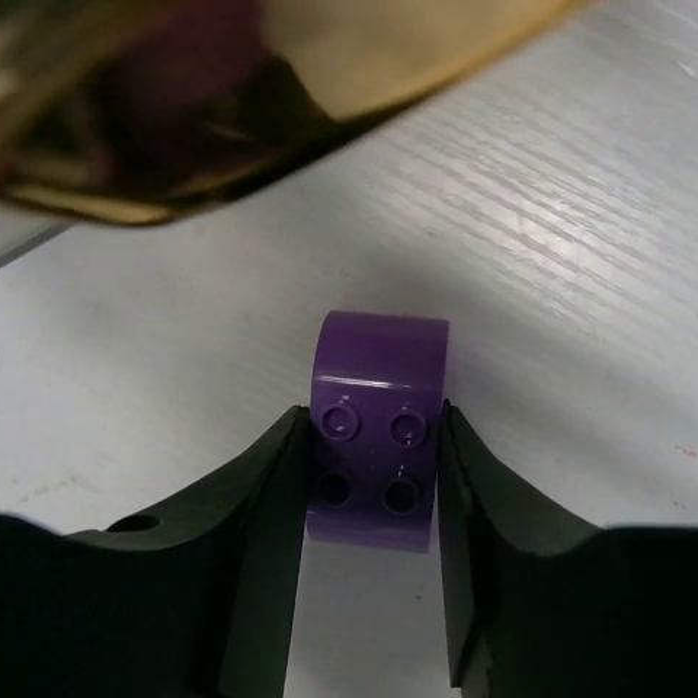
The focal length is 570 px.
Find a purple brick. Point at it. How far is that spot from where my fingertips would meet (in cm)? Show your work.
Where the fingertips would meet: pixel (376, 421), depth ≈ 14.9 cm
Purple brick: pixel (378, 370), depth ≈ 13.0 cm
Ahead = object depth − fingertip depth = 13.0 − 14.9 = -1.9 cm
Right of the fingertips ≈ 0.1 cm
Down from the fingertips ≈ -1.4 cm
Distance = √(ahead² + right² + down²) = √((-1.9)² + 0.1² + (-1.4)²) = 2.4 cm
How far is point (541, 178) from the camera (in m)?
0.142
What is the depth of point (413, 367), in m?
0.130
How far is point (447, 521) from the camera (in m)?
0.115
